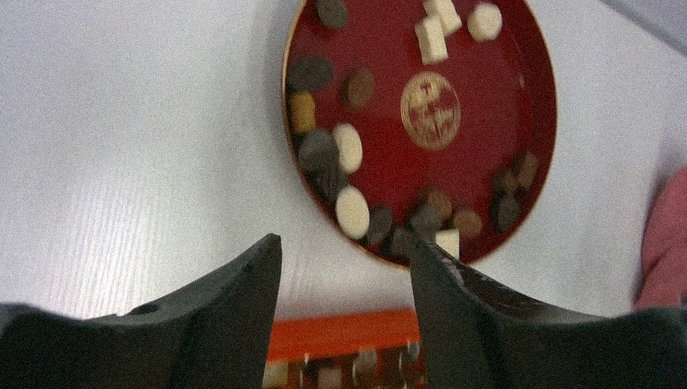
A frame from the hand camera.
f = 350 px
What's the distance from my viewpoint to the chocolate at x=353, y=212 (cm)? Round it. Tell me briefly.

The range from the camera to the chocolate at x=353, y=212 is 28 centimeters.

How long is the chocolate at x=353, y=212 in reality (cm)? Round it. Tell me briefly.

End to end, the chocolate at x=353, y=212 spans about 4 centimeters.

